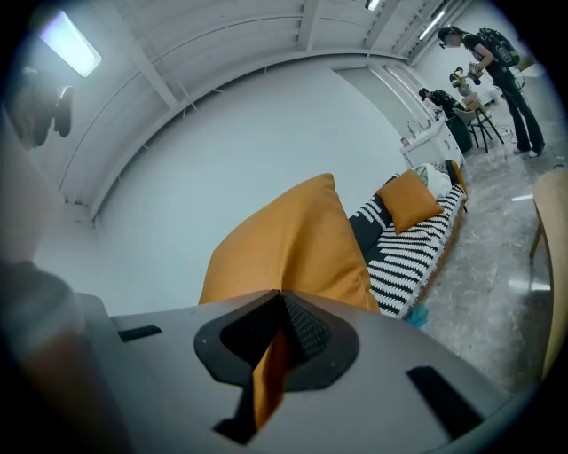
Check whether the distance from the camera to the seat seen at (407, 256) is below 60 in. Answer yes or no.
Yes.
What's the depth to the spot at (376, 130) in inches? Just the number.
48.6
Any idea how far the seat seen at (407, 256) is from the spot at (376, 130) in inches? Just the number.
59.5
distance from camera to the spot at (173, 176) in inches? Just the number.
43.1
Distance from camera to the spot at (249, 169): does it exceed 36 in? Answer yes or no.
Yes.
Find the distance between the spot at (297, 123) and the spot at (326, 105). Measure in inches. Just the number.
19.6
